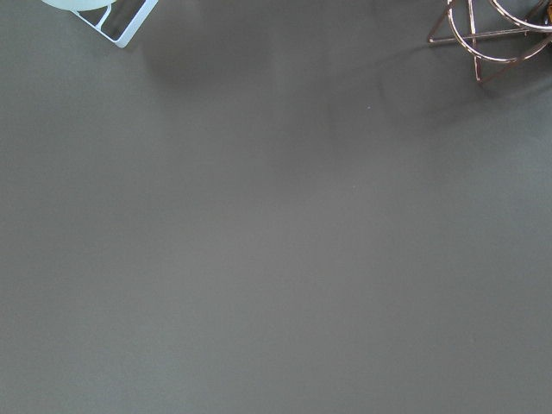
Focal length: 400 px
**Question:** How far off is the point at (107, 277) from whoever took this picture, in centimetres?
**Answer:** 39.1 cm

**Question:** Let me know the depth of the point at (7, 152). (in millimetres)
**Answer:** 398 mm

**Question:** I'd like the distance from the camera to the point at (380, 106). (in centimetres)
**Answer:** 37.3 cm

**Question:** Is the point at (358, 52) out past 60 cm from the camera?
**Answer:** No

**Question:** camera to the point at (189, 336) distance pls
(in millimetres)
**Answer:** 385 mm

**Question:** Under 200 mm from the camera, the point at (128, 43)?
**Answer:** No

